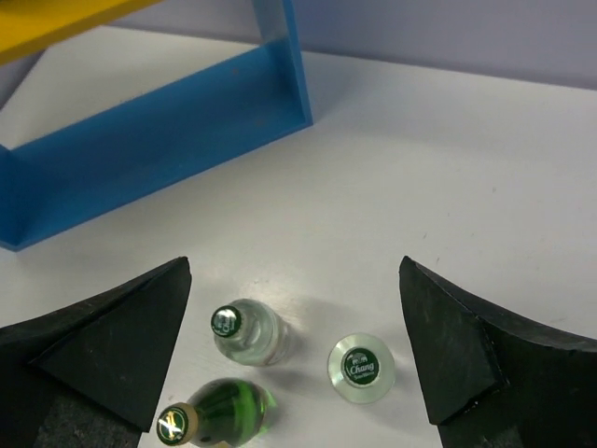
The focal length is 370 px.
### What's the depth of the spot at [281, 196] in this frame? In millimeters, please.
544mm

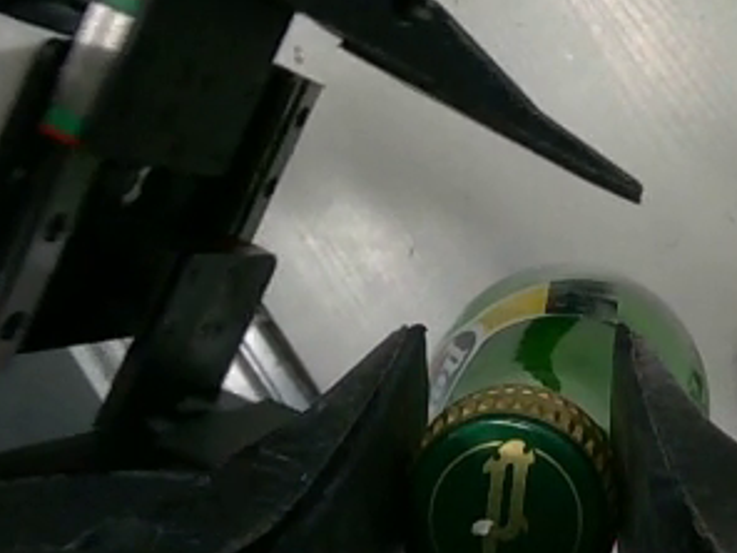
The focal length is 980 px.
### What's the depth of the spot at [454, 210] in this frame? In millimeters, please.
482mm

